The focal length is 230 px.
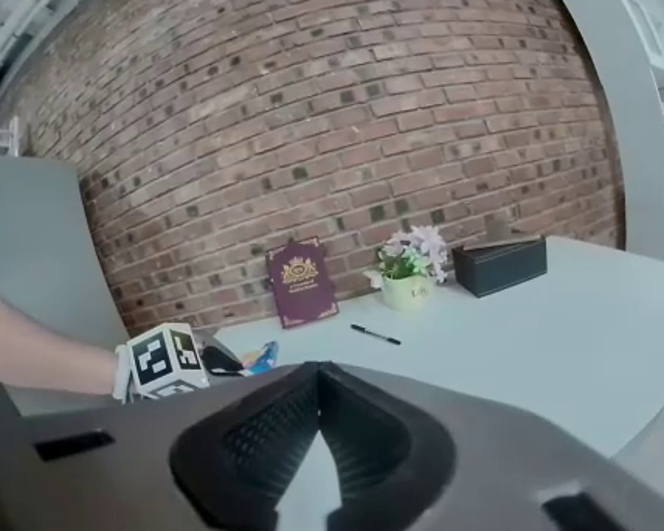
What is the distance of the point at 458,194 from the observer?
0.645 metres

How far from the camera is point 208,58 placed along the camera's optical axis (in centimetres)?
52.2

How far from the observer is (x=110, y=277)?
71.1 centimetres

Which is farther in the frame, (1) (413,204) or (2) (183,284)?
(2) (183,284)

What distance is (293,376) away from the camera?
0.316ft

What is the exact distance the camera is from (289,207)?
65.4 centimetres

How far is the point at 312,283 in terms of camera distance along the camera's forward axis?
616 millimetres

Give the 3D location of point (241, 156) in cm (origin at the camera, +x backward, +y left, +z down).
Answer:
(-61.3, 26.6, -31.9)

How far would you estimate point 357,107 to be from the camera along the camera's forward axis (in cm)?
58.1

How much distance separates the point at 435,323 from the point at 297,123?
624mm

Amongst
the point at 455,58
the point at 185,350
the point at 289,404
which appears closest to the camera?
the point at 289,404

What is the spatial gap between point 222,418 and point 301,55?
81.7 centimetres

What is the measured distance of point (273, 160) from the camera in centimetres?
61.8

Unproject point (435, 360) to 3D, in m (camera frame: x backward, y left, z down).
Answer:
(-0.369, -0.173, 0.162)

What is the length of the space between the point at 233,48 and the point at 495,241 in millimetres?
924

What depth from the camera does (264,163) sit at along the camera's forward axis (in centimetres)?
62.0

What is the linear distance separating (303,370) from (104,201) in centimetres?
102.6

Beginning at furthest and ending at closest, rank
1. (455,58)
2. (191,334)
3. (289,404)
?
(455,58) → (191,334) → (289,404)

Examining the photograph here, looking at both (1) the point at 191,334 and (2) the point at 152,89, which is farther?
(2) the point at 152,89

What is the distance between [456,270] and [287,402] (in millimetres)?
604

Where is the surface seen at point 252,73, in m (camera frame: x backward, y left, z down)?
(-0.545, 0.236, -0.569)

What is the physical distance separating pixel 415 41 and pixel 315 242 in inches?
27.64

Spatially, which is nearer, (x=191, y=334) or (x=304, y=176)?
(x=191, y=334)
